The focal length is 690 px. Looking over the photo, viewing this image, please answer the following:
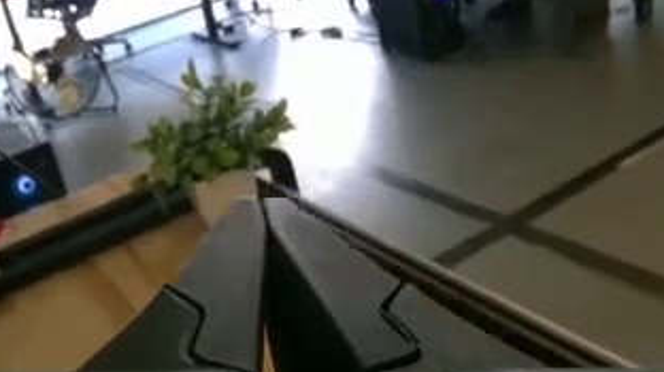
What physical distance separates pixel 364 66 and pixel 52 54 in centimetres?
185.2

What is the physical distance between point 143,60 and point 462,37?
2.242 metres

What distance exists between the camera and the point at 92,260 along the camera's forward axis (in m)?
0.726

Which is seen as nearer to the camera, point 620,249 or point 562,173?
point 620,249

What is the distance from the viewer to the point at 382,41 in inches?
156.31

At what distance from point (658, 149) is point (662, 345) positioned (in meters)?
1.004

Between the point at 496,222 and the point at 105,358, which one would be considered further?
the point at 496,222

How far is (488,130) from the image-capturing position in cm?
289.0

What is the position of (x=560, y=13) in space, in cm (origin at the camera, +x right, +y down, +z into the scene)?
(104.7, -81.0, 337.9)

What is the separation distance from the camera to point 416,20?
3.658 m

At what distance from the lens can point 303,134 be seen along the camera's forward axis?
317.9cm

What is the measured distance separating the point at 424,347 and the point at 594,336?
1.867 metres

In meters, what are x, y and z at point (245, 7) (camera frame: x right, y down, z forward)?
(-0.657, -1.360, 5.151)

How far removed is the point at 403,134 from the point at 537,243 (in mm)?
964

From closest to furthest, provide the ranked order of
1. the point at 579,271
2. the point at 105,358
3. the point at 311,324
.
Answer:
the point at 105,358 < the point at 311,324 < the point at 579,271

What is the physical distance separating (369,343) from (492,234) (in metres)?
2.235

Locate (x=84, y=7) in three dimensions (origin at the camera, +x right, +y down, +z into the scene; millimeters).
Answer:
(-1605, -1157, 4228)

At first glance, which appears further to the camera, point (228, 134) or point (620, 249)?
point (620, 249)

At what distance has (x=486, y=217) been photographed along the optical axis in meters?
2.339

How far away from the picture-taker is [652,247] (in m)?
2.078

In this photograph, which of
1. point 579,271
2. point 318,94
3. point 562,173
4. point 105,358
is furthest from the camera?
point 318,94

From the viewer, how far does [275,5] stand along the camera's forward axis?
521.1cm

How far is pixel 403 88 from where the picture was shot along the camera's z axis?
348.7cm
